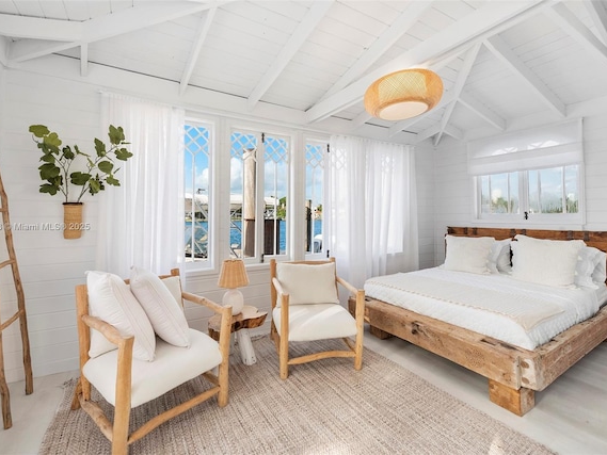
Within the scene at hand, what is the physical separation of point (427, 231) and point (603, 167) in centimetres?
210

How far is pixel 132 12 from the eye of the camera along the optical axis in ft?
6.74

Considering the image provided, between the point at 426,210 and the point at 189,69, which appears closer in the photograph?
the point at 189,69

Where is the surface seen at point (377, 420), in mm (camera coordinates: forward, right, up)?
(1882, 446, -1178)

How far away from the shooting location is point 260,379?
2309 mm

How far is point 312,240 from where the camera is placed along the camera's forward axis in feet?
12.8

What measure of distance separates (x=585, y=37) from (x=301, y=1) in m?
2.09

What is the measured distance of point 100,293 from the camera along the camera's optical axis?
164 cm

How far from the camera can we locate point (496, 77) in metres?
3.36

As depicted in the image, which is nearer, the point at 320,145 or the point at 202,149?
the point at 202,149

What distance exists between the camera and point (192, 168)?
3062mm

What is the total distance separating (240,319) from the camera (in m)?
2.36

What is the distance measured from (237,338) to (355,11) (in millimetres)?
2957

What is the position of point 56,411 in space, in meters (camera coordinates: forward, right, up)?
(1.90, -1.58, -1.17)

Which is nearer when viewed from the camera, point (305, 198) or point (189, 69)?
point (189, 69)

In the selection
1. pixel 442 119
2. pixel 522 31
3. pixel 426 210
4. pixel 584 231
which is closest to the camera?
pixel 522 31

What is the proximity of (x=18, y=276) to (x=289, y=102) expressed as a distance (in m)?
2.86

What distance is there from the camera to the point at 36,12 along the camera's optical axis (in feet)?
6.42

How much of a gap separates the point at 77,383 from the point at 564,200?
4.97 meters

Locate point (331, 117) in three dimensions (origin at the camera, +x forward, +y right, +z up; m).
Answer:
(3.81, 0.34, 1.36)

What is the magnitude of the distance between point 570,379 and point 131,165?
391 centimetres

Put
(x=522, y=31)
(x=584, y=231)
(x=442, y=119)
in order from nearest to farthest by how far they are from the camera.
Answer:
(x=522, y=31) → (x=584, y=231) → (x=442, y=119)

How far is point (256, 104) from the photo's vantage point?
327 centimetres
